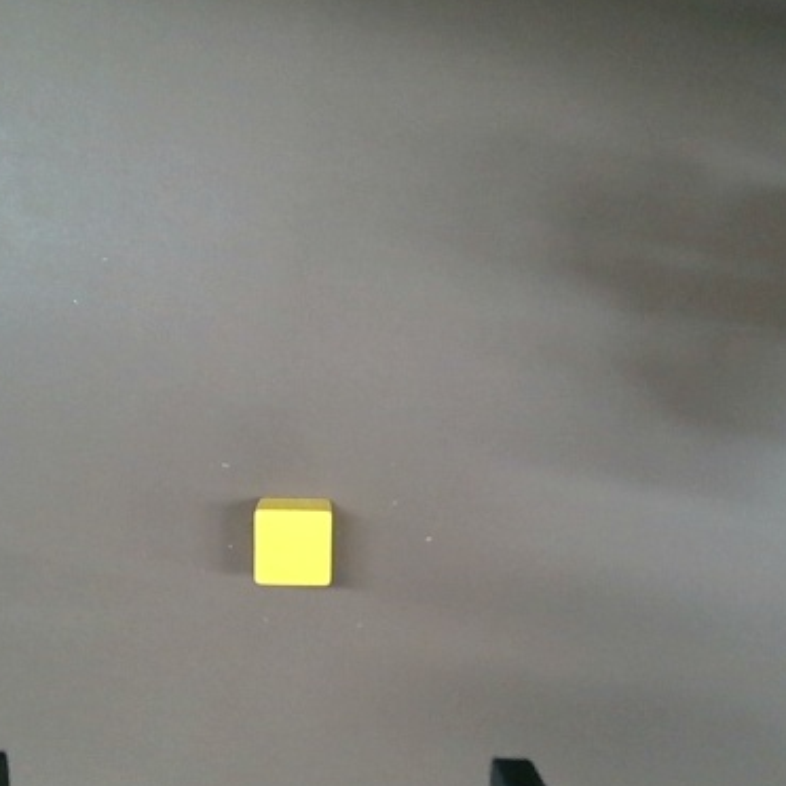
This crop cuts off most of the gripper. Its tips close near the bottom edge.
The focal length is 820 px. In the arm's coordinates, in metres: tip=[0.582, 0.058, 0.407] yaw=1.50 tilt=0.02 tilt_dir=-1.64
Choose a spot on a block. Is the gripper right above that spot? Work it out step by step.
Block: pixel (292, 544)
Spot straight below the gripper: (300, 505)
Gap right in the picture: about -0.005 m
Gap up in the picture: about -0.023 m
Picture right, in the arm's axes = (cos(yaw), sin(yaw)) = (cos(1.50), sin(1.50)) = (0.071, 0.997)
Picture up, in the arm's axes = (-sin(yaw), cos(yaw)) = (-0.997, 0.071)
Move = gap right * picture right + gap up * picture up = -0.005 * (0.071, 0.997) + (-0.023) * (-0.997, 0.071) = (0.023, -0.007) m
Goal = tip + move = (0.582, 0.058) + (0.023, -0.007) = (0.605, 0.051) m
Distance to move = sqrt(0.023^2 + (-0.007)^2) = 0.024 m
Lined up (within 0.02 m)? 0.024 >= 0.02, so no
